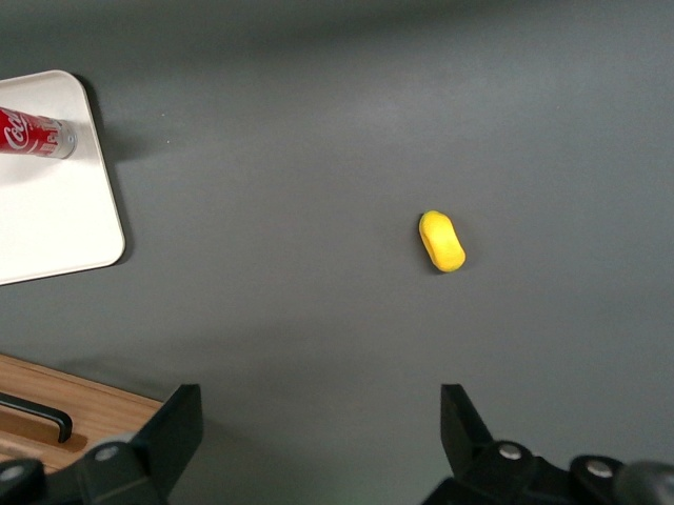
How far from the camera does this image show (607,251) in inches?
22.27

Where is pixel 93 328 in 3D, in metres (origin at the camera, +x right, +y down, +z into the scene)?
(-0.365, 0.111, 0.590)

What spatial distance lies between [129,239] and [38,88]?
228 millimetres

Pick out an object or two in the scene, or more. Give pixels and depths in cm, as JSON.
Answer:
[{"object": "tray", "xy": [53, 222], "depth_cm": 56.4}]

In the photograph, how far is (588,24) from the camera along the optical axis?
0.518 metres

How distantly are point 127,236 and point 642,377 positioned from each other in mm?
777

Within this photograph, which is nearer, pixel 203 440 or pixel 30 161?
pixel 30 161

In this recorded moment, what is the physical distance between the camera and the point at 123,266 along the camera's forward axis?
575 millimetres

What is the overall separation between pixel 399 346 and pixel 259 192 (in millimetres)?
297

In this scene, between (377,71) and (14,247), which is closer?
(377,71)

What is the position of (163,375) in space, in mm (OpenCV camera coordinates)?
(-265, 182, 600)

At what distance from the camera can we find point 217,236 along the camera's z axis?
1.858 ft

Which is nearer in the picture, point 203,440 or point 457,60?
point 457,60

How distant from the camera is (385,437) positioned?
2.014ft

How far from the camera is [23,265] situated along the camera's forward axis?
0.574 m

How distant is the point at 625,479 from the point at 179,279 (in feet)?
1.876

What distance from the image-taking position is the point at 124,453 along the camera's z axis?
97 millimetres

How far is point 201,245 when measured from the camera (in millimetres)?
569
